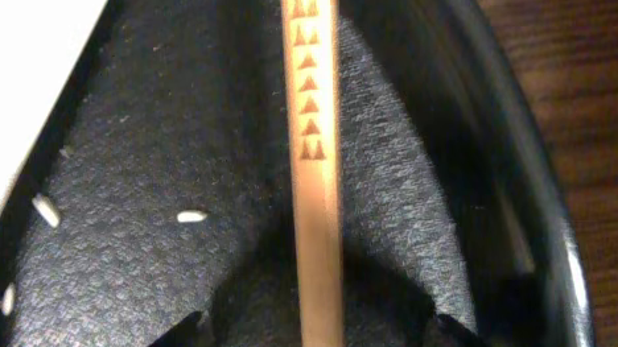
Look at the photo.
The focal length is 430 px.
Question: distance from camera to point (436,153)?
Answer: Around 9.1 centimeters.

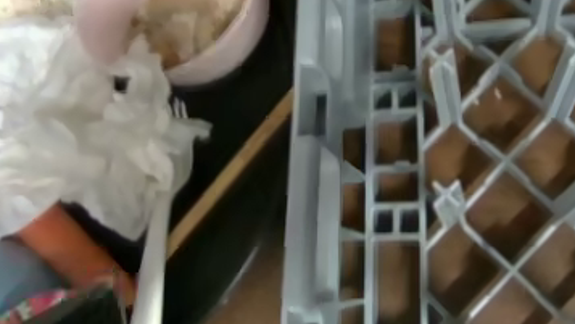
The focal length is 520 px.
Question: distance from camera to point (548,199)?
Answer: Around 24.5 centimeters.

